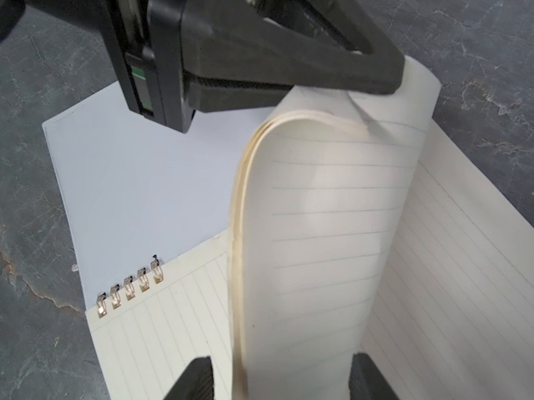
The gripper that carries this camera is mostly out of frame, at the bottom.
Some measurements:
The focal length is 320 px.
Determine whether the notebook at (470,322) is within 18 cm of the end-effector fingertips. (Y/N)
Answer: Y
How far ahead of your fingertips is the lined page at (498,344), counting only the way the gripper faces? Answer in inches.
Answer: Roughly 2.5 in
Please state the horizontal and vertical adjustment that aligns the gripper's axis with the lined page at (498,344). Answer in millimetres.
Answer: Right: 122 mm / down: 56 mm
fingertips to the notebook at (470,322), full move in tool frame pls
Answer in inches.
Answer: Right: 4.3 in / down: 2.0 in / forward: 2.9 in
